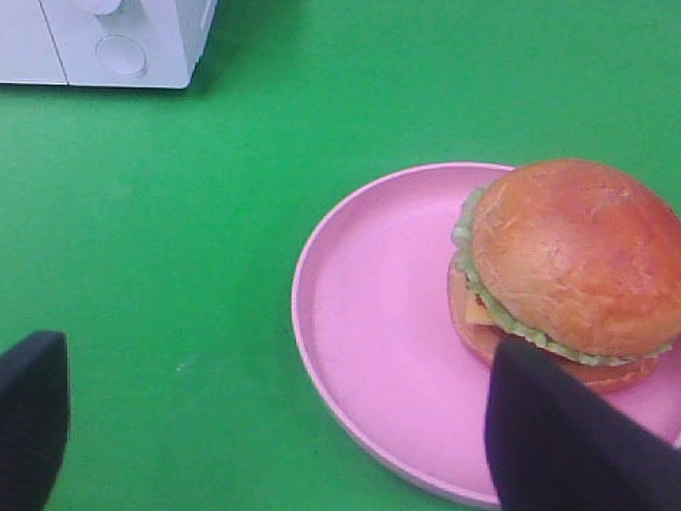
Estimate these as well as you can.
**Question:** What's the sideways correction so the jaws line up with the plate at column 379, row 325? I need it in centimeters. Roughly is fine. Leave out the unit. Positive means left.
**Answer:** -6

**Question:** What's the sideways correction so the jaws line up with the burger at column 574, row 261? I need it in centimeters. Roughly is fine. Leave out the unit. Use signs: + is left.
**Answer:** -13

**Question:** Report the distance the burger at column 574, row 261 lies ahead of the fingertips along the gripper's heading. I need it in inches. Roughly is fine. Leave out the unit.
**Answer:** 7

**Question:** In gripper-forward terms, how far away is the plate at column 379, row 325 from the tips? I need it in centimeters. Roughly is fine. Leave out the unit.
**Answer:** 24

